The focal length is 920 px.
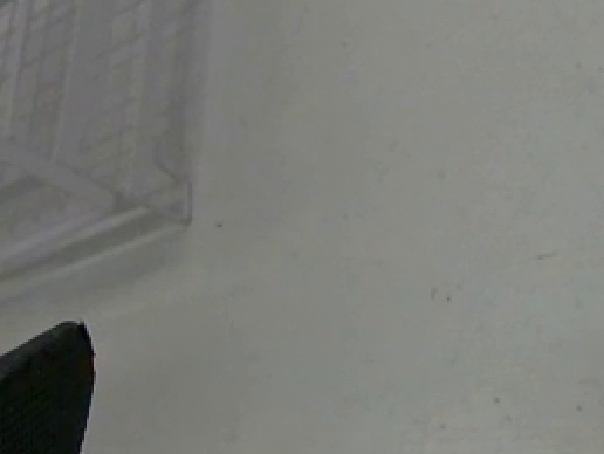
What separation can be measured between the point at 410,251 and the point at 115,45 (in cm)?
36.4

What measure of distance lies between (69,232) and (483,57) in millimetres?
332

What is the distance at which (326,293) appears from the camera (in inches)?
19.92

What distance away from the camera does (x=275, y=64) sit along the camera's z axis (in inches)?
23.76

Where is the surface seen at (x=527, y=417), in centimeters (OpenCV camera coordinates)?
(10.0, 8.5, 40.3)

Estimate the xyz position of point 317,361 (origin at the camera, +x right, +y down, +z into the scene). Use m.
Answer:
(0.009, 0.071, 0.492)

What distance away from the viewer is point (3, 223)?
74.4cm

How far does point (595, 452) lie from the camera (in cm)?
37.8

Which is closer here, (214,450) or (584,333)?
(584,333)

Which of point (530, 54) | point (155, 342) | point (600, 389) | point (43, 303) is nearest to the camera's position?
point (600, 389)

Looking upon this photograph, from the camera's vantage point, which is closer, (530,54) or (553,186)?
(553,186)

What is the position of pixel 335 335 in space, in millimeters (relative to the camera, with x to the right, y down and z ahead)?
(19, 58, 491)

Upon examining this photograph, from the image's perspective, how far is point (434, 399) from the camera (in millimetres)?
438

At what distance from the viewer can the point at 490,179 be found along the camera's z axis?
0.46 metres

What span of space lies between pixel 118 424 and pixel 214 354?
84 mm

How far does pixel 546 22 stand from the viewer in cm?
47.4

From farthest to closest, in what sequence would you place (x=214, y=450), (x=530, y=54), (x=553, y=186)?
(x=214, y=450) > (x=530, y=54) > (x=553, y=186)

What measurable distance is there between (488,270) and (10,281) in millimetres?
412

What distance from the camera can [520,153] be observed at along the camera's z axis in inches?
17.93

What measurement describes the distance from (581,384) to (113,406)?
310 mm

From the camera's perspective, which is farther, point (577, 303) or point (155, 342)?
point (155, 342)

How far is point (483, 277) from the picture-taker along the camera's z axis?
44.4 cm

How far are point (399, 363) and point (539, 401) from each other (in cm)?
8.0
